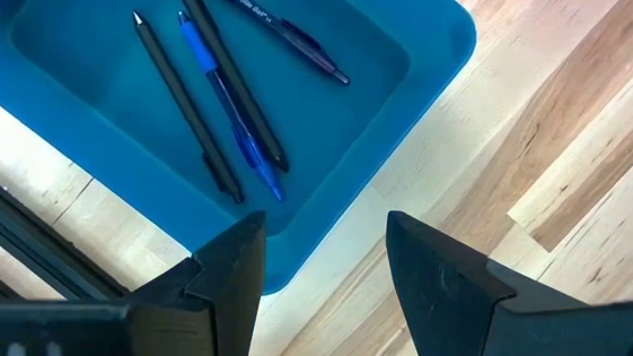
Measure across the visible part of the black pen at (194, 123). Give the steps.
Physical size ≈ 14.6 cm
Edges: (133, 14), (239, 203)
Apparent size = √((239 - 133)² + (203 - 14)²) = 217 px
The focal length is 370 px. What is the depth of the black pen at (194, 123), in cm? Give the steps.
Depth = focal length · physical size / apparent size = 370 · 14.6 / 217 = 24.9 cm
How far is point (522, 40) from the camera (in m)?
0.250
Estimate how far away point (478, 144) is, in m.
0.256
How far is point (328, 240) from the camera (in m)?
0.261
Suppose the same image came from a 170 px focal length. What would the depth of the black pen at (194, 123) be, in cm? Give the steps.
Depth = focal length · physical size / apparent size = 170 · 14.6 / 217 = 11.4 cm
